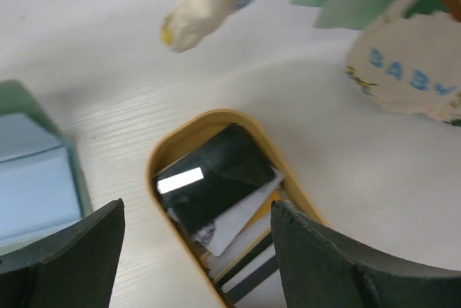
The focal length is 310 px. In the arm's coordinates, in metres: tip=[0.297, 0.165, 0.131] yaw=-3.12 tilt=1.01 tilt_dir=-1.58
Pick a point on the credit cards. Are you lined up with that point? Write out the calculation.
Credit cards: at (219, 192)
Spot straight below the gripper: (192, 205)
Error right in the picture ≈ 0.022 m
Error up in the picture ≈ 0.012 m
Picture right, in the arm's axes = (cos(yaw), sin(yaw)) = (cos(-3.12), sin(-3.12)) = (-1.000, -0.022)
Picture up, in the arm's axes = (-sin(yaw), cos(yaw)) = (0.022, -1.000)
Move = error right · picture right + error up · picture up = 0.022 · (-1.000, -0.022) + 0.012 · (0.022, -1.000) = (-0.022, -0.012) m
Goal = tip + move = (0.297, 0.165) + (-0.022, -0.012) = (0.275, 0.153) m
Distance to move = √((-0.022)² + (-0.012)²) = 0.025 m
Lined up (within 0.02 m)? 0.025 ≥ 0.02, so no
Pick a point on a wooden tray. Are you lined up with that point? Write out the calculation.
Wooden tray: at (150, 170)
Spot straight below the gripper: (192, 205)
Error right in the picture ≈ -0.032 m
Error up in the picture ≈ 0.028 m
Picture right, in the arm's axes = (cos(yaw), sin(yaw)) = (cos(-3.12), sin(-3.12)) = (-1.000, -0.022)
Picture up, in the arm's axes = (-sin(yaw), cos(yaw)) = (0.022, -1.000)
Move = error right · picture right + error up · picture up = -0.032 · (-1.000, -0.022) + 0.028 · (0.022, -1.000) = (0.033, -0.027) m
Goal = tip + move = (0.297, 0.165) + (0.033, -0.027) = (0.330, 0.138) m
Distance to move = √(0.033² + (-0.027)²) = 0.043 m
Lined up (within 0.02 m)? 0.043 ≥ 0.02, so no
